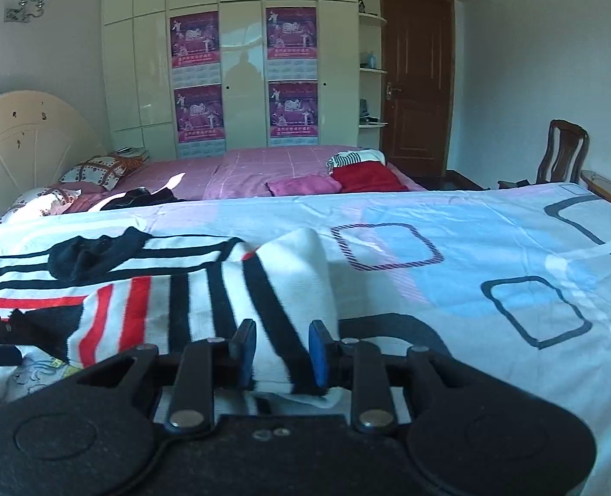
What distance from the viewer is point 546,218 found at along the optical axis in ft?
1.47

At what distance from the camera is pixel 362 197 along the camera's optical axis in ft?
1.62

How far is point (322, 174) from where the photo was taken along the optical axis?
1427 mm

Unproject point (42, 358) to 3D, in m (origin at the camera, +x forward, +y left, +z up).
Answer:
(0.194, 0.222, -0.094)

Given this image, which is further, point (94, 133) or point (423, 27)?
point (423, 27)

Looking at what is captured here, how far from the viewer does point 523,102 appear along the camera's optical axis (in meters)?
2.01

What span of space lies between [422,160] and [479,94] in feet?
3.21

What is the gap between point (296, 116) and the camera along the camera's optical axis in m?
2.43

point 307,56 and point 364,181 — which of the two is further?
point 307,56

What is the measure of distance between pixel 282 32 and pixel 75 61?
1561mm

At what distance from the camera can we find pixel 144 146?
2335 millimetres

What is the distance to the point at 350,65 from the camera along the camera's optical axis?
2284mm

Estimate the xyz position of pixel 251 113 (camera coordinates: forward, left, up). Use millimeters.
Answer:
(2366, 414, 1067)

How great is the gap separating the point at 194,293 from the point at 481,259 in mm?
314

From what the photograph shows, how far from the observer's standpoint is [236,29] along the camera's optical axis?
79.22 inches

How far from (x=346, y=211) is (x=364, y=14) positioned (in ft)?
8.49

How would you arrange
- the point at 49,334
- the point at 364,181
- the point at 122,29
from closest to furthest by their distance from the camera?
the point at 49,334 < the point at 364,181 < the point at 122,29

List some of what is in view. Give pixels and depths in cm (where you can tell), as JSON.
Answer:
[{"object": "folded sleeve", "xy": [213, 290], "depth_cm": 26.3}, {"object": "light blue sheet", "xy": [485, 260], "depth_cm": 34.0}, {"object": "pink bed", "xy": [256, 169], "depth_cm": 151.5}, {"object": "brown door", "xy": [416, 83], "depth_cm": 281.4}, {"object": "wooden chair", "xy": [558, 152]}]
